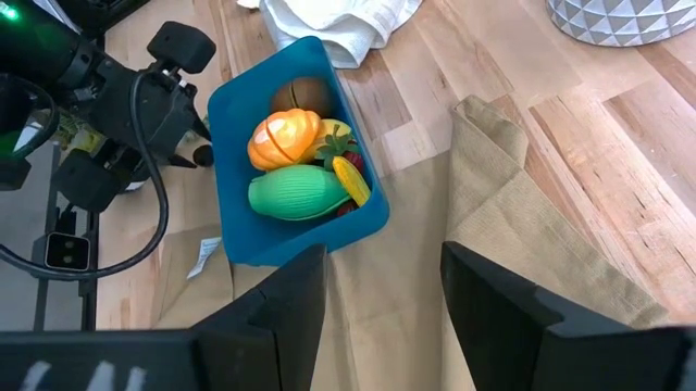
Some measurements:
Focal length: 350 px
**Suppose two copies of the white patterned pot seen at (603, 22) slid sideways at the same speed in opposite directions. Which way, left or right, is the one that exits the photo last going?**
left

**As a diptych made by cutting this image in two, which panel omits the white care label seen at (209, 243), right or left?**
right

